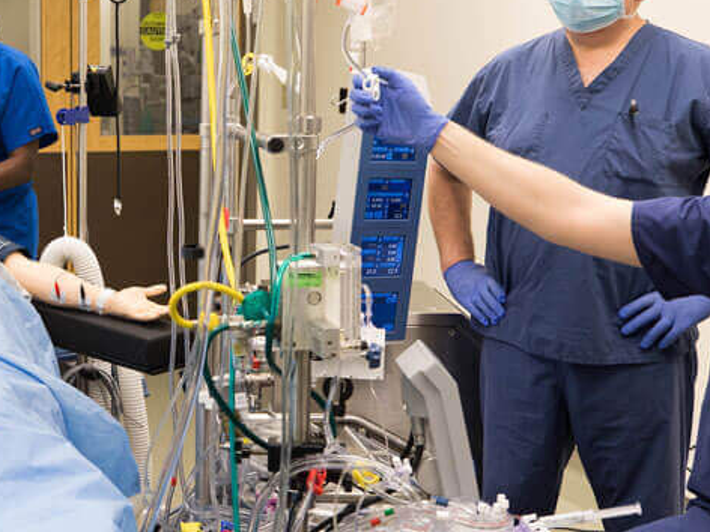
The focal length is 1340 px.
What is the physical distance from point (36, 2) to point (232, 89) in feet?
14.1

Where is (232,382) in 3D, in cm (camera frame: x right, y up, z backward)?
(-18, -17, -191)

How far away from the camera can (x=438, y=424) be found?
1.76 m

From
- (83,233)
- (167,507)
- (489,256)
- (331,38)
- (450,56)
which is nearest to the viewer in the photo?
(167,507)

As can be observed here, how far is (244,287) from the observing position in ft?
6.69

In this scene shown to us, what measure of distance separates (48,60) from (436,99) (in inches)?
79.0

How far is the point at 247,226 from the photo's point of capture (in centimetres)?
224

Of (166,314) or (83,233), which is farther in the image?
(83,233)

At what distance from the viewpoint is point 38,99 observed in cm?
326

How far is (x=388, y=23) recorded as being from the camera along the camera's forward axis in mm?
1752

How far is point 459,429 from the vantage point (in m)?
1.78

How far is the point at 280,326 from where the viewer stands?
69.2 inches

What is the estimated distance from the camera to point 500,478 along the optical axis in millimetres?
2425

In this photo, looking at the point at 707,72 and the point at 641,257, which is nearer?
the point at 641,257

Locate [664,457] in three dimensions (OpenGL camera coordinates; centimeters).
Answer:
(53, -33, -232)

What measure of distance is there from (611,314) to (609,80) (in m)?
0.41

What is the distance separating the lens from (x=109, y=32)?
240 inches

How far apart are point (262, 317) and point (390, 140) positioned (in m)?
0.32

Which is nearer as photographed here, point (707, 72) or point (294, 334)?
point (294, 334)

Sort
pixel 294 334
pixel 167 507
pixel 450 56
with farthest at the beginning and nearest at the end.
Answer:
pixel 450 56 → pixel 167 507 → pixel 294 334

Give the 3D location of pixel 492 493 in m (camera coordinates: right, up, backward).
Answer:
(0.25, -0.42, -2.47)

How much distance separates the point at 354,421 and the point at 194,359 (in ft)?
1.31

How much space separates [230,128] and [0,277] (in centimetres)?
73
